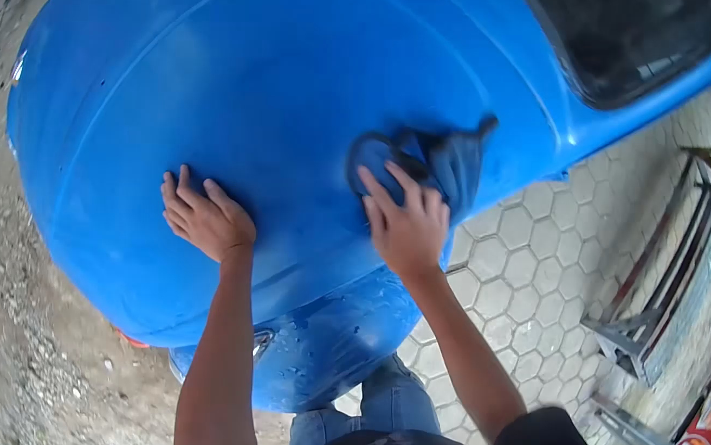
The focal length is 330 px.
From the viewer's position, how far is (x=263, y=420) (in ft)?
4.566

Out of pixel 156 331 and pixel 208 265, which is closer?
pixel 208 265

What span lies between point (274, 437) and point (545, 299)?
156.1 cm

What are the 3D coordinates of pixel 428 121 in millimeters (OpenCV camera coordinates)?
(96, -138, 431)

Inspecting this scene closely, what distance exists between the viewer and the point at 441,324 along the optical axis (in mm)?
408

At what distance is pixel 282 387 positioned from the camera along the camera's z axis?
654 millimetres

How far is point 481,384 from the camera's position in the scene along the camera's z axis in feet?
1.166

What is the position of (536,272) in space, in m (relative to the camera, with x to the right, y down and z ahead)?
(0.922, 0.227, 1.505)

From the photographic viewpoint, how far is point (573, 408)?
1.678 m

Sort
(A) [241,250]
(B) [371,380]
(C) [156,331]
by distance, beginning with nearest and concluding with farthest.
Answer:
(A) [241,250] → (C) [156,331] → (B) [371,380]

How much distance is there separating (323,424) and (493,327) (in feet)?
3.832

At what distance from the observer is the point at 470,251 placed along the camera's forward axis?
140.5cm

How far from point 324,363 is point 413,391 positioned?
0.219m

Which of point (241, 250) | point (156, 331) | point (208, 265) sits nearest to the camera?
point (241, 250)

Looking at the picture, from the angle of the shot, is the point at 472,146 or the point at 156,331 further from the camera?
the point at 156,331

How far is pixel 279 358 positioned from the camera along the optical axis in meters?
0.630

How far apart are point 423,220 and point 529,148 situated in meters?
0.227

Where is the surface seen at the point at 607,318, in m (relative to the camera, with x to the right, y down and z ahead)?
(1.589, 0.538, 1.590)

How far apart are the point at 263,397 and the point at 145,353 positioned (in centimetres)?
106.4

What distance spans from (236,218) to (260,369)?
383 mm

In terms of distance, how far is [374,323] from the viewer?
2.197 feet

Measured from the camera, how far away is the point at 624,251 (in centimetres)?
161.8
